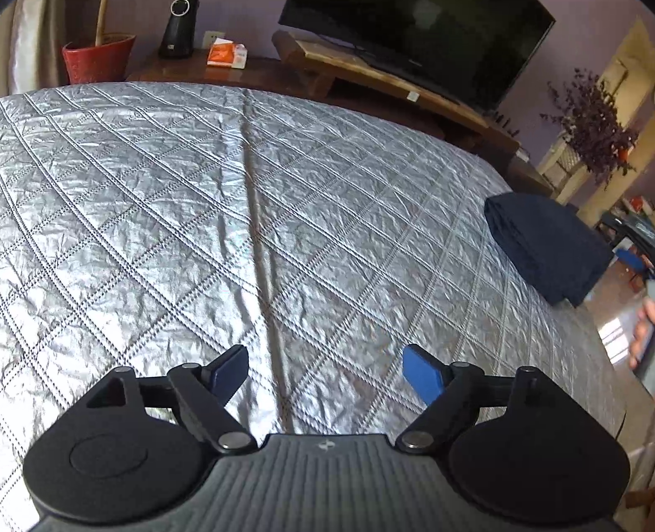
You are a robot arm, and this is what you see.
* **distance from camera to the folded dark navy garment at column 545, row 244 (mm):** 336
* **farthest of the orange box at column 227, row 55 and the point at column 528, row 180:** point at column 528, row 180
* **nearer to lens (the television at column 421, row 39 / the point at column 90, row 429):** point at column 90, row 429
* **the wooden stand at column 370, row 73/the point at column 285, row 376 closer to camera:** point at column 285, row 376
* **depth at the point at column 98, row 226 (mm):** 202
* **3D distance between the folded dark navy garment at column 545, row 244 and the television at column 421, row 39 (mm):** 938
